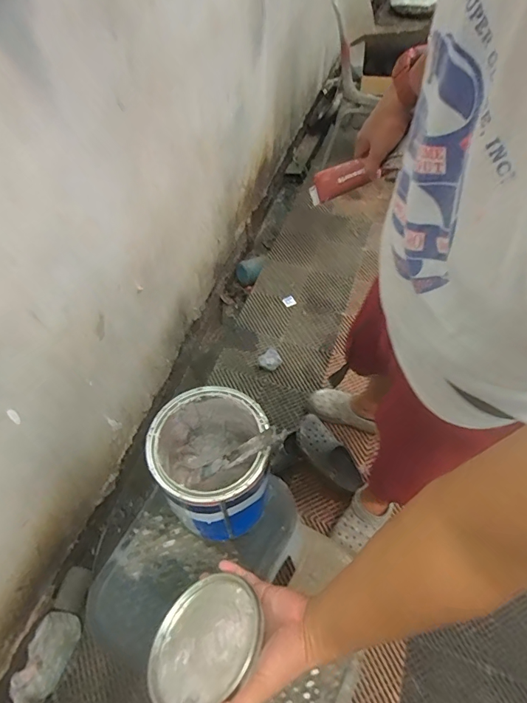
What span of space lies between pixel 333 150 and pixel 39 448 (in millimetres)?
2006

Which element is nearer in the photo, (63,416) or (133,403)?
(63,416)

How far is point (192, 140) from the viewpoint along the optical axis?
137.3cm

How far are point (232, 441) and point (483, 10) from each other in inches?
25.60

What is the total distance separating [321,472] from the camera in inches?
52.40

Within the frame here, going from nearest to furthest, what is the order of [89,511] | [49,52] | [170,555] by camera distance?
[170,555]
[49,52]
[89,511]

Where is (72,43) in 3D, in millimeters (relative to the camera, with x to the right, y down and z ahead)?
(-355, -573, 792)

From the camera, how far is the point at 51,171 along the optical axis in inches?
34.23

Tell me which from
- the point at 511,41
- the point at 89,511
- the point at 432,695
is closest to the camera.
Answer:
the point at 511,41

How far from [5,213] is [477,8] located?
78.1 cm

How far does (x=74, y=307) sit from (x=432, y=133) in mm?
888

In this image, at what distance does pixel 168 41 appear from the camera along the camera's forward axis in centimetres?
109.3

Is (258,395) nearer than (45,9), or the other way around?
(45,9)

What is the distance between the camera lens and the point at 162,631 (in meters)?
0.543

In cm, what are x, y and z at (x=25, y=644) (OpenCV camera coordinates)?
(-65.9, 81.0, 117.9)

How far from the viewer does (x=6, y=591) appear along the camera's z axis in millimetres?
1039

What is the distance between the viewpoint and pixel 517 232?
0.748 ft

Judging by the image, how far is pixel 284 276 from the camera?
6.015 feet

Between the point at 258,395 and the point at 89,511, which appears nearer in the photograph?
the point at 89,511

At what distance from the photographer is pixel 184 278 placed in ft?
5.097

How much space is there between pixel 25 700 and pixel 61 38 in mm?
1593

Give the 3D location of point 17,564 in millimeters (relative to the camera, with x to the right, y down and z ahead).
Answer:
(-607, 525, 1050)

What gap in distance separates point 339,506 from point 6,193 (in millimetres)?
1157
